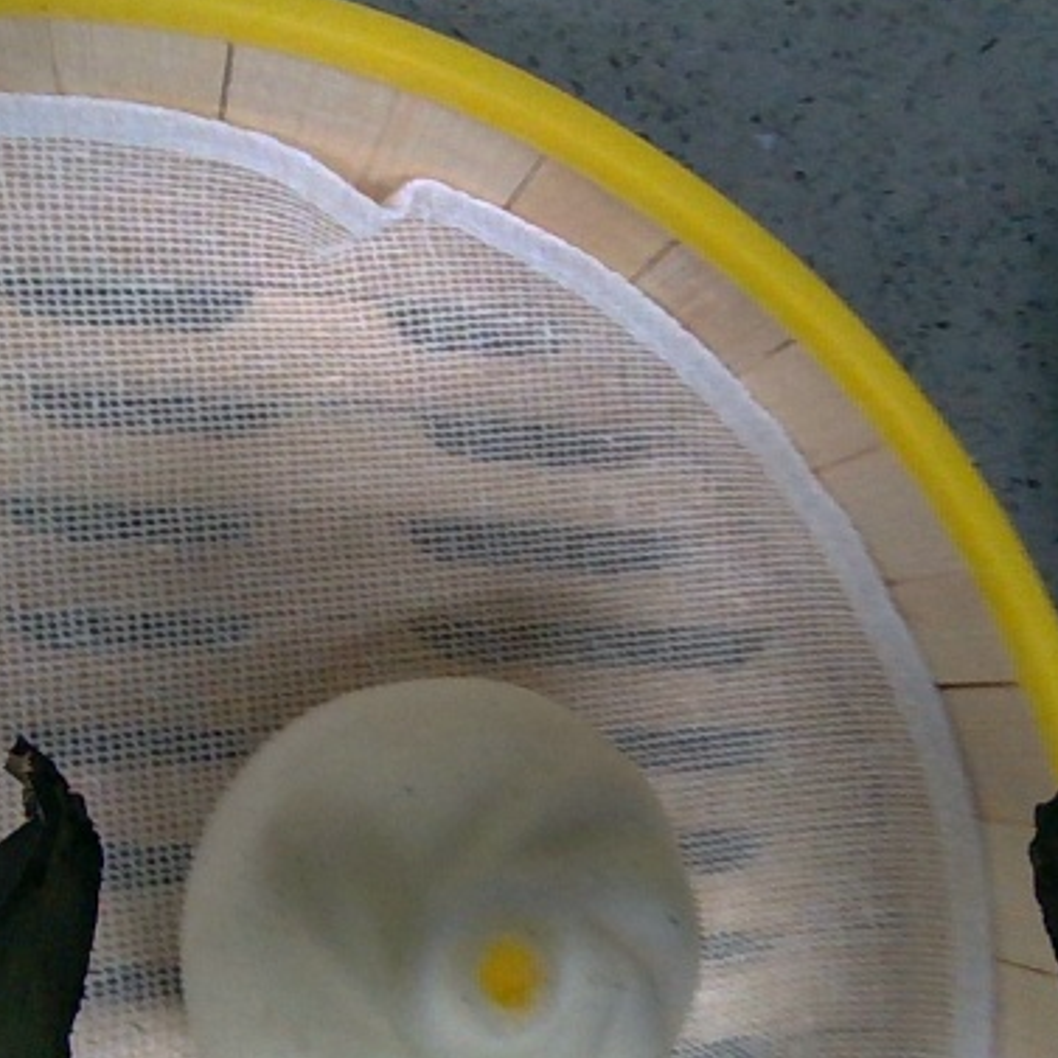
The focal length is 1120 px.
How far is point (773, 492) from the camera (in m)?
0.146
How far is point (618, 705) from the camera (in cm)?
14.7
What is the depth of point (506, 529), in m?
0.146
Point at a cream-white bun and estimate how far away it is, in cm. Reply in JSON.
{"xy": [433, 952], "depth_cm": 9.8}
